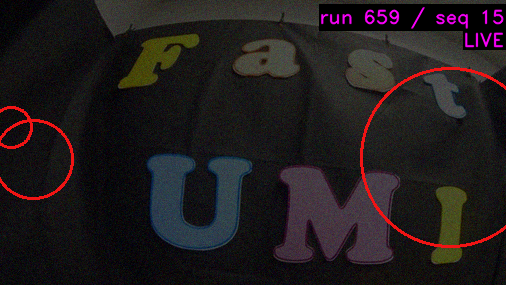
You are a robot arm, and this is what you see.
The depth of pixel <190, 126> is 0.726 m.
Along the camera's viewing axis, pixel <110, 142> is 0.743 m out.
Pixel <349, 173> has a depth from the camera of 0.604 m.
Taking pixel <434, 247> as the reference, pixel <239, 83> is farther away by 0.303 m.
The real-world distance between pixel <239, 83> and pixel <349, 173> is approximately 0.491 m.
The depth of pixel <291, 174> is 0.632 m.
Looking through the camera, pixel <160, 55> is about 0.838 m away.
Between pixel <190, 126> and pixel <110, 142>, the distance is 0.334 m.
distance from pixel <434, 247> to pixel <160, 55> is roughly 1.269 m
